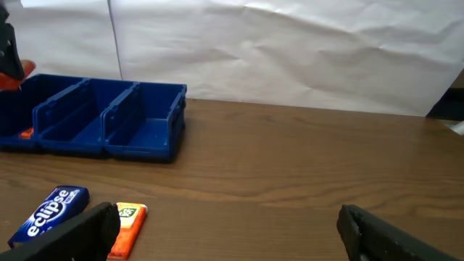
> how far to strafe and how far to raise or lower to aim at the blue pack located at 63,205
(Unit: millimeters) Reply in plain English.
Move 192 mm to the left and 125 mm down to align with the blue pack located at 63,205.
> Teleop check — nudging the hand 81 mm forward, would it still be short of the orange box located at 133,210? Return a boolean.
True
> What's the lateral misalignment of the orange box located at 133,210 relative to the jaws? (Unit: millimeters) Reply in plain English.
Probably 117 mm to the left.
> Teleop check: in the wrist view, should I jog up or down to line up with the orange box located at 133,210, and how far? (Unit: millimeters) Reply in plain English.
138 mm down relative to the gripper axis.
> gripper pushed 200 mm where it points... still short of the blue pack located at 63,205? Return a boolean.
False
